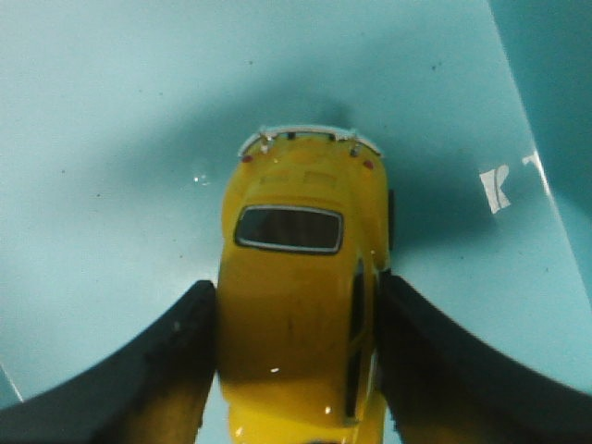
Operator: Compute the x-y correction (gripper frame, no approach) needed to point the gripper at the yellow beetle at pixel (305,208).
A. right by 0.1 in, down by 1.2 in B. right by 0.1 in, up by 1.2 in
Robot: B
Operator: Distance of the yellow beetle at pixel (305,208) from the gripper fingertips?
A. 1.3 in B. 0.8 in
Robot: A
